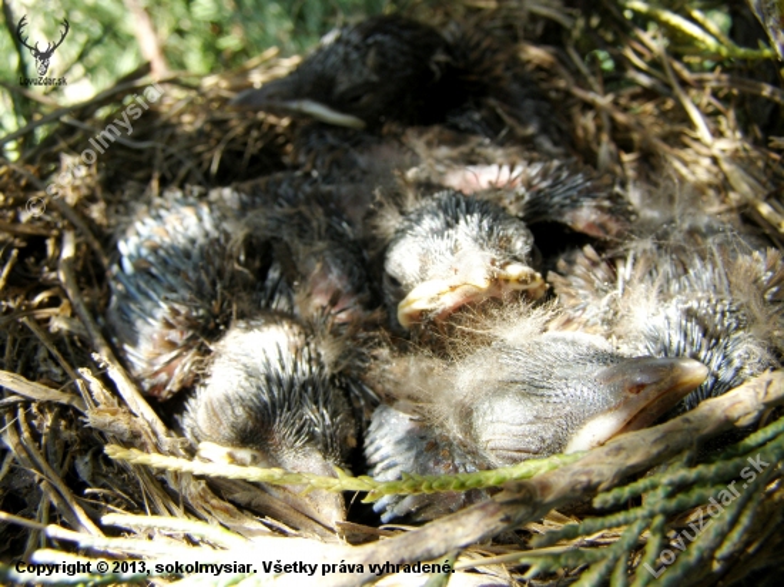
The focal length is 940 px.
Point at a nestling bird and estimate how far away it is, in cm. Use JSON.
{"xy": [513, 405], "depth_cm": 12.5}
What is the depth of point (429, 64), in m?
0.18
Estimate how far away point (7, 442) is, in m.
0.13
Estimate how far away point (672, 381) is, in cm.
11.2
